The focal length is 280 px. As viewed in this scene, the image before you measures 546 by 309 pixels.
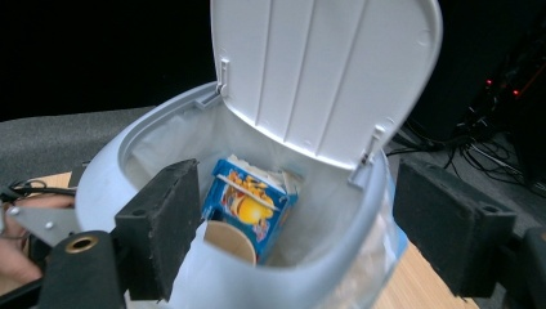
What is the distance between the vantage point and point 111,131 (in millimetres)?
1532

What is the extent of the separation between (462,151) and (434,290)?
1.557 m

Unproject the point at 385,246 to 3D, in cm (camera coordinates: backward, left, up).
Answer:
(-19.2, -7.9, -6.3)

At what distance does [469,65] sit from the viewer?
128.2 centimetres

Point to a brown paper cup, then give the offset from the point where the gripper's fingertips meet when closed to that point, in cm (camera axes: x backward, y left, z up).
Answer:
[229, 240], offset (-16.2, 5.0, -7.5)

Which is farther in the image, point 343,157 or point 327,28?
point 343,157

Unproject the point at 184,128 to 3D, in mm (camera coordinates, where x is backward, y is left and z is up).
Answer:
(-249, 78, 24)

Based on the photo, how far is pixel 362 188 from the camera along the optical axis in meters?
0.206

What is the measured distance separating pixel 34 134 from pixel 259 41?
69.21 inches

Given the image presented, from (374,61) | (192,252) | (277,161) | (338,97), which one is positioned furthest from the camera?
(277,161)

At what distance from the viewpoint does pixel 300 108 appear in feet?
0.749

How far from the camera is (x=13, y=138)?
4.681 ft

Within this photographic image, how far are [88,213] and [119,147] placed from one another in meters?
0.053

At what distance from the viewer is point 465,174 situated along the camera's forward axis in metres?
1.524

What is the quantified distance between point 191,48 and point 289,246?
1504mm

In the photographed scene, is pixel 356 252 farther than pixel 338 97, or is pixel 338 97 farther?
pixel 338 97

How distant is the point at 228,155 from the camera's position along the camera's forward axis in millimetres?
303

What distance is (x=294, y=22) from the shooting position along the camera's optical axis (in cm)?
19.3
